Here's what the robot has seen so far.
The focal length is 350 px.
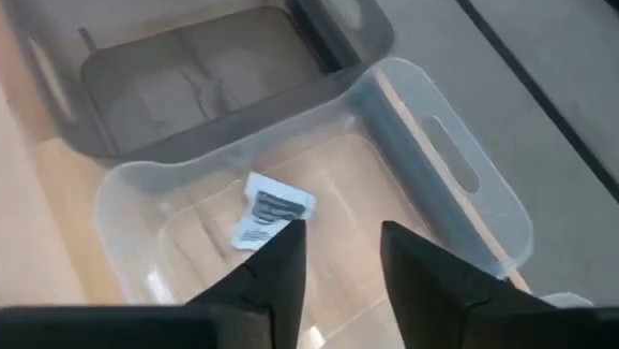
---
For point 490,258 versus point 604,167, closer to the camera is point 490,258.
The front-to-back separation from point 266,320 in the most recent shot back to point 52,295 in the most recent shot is 5.7 inches.
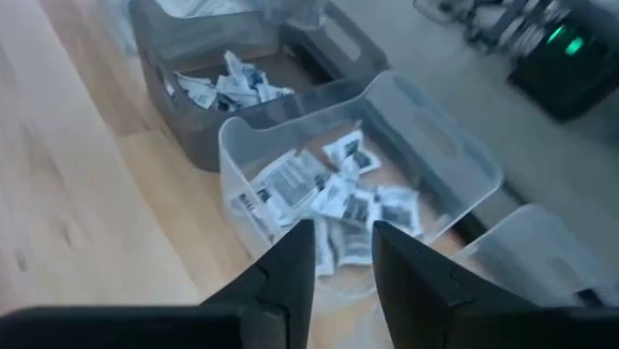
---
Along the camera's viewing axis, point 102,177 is 10.4 inches out.
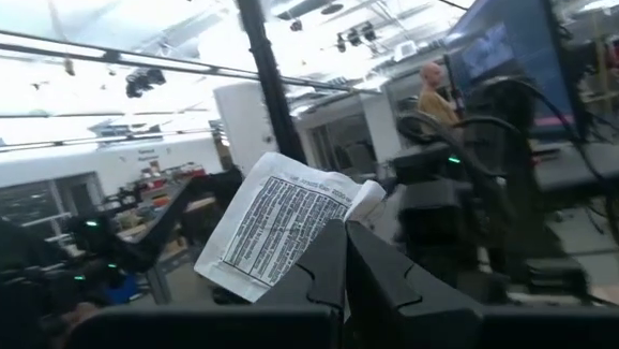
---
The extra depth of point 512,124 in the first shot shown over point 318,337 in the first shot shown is 49.3 inches.
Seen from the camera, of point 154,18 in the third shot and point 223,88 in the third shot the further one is point 223,88 in the third shot.
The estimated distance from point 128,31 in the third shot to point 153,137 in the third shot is 65.9 inches.
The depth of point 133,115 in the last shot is 185.8 inches.
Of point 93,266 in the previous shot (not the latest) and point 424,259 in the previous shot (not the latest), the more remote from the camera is point 93,266 in the previous shot (not the latest).
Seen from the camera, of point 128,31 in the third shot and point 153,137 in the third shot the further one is point 153,137 in the third shot.
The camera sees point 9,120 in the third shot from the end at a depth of 8.9 inches.
